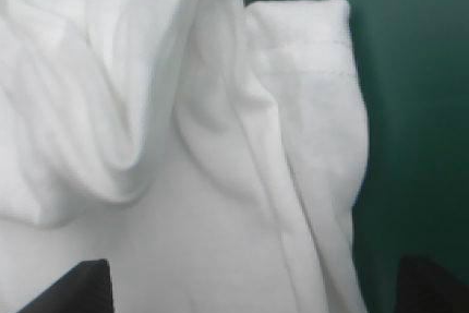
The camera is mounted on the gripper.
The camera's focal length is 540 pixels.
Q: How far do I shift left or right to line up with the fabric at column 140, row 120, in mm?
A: Best guess: 23 mm to the left.
